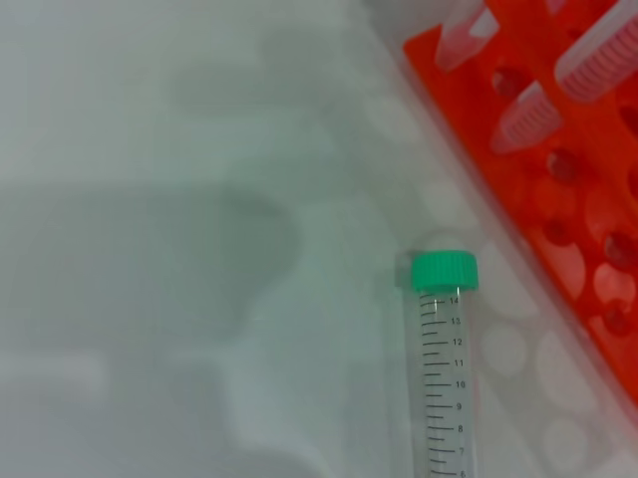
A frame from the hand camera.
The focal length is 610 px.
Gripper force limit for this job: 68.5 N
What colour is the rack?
The rack is bright red-orange.
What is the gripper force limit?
68.5 N
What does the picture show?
It shows a clear graduated tube with a green screw cap on a whitish surface, with part of a red rack holding other tubes at the upper right and soft shadows on the left.
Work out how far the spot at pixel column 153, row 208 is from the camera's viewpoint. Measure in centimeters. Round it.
18 centimetres
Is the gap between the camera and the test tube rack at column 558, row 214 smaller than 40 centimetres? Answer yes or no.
yes
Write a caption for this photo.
A capped plastic tube lies on a pale surface beside a rack of tubes.
